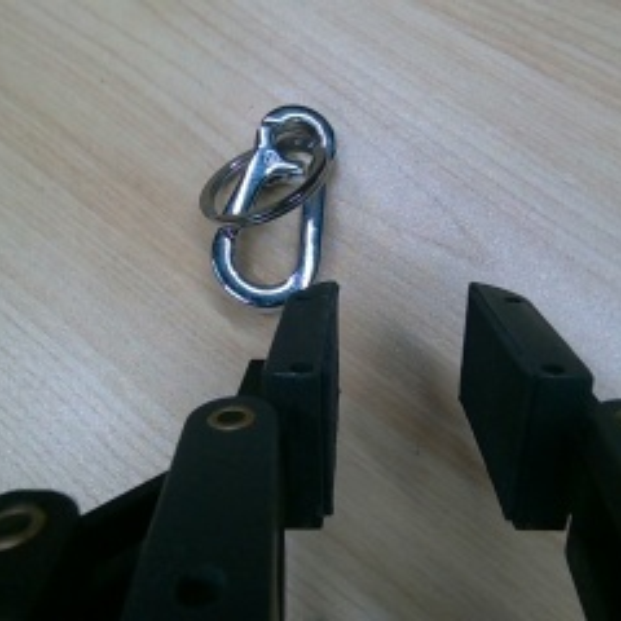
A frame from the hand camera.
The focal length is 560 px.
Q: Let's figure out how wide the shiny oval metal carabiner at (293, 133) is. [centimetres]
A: approximately 2.8 centimetres
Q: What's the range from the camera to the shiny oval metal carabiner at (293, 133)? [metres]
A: approximately 0.128 metres
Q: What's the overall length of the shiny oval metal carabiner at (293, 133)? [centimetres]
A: approximately 4.4 centimetres
